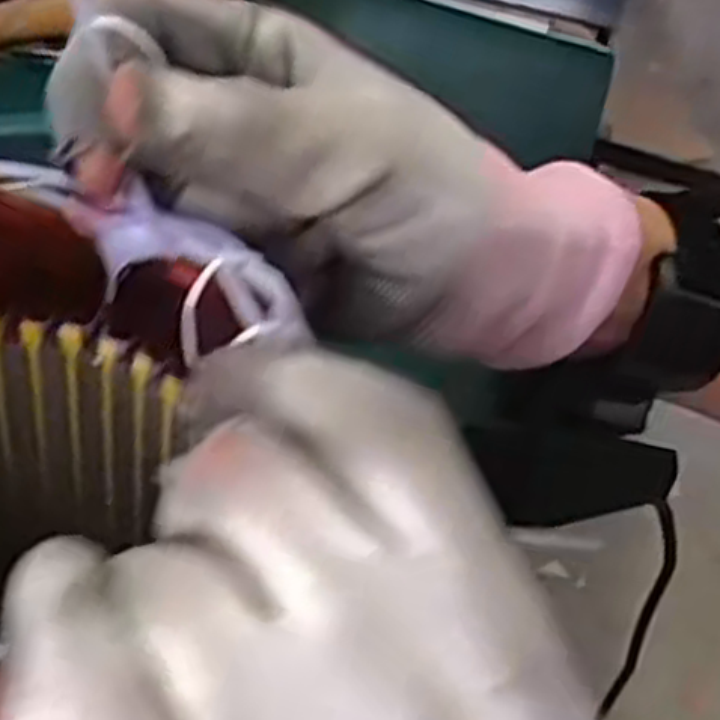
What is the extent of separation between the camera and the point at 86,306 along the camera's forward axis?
244 millimetres

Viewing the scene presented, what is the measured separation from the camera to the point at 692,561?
1287 millimetres

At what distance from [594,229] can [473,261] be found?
3.8 cm

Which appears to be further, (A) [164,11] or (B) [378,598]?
(A) [164,11]

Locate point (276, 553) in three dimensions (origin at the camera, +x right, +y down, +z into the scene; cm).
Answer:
(-1.2, 2.8, 15.4)

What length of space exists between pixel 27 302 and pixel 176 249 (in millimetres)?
40

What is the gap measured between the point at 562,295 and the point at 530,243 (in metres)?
0.02

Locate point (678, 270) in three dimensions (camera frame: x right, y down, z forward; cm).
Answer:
(8.6, -2.4, 29.9)

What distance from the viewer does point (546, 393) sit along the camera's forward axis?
0.986 feet

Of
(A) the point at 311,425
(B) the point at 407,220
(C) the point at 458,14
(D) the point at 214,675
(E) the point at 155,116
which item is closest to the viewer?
(D) the point at 214,675

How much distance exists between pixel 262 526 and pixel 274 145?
89 millimetres

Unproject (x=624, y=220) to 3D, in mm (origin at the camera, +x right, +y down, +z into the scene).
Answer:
(66, -35, 276)

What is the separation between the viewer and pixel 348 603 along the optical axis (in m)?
0.15

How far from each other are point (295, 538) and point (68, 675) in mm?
37

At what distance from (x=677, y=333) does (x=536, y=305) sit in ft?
0.18

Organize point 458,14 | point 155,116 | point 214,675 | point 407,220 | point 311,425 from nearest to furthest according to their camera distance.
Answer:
point 214,675 → point 311,425 → point 155,116 → point 407,220 → point 458,14

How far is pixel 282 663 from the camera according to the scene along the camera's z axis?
0.476 ft

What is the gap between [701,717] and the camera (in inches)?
50.63

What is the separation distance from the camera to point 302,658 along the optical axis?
0.15 meters

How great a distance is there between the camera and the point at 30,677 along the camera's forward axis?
14.1 cm

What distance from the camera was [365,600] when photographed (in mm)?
153

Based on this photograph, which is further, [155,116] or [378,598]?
[155,116]

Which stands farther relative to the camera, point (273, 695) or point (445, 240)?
point (445, 240)
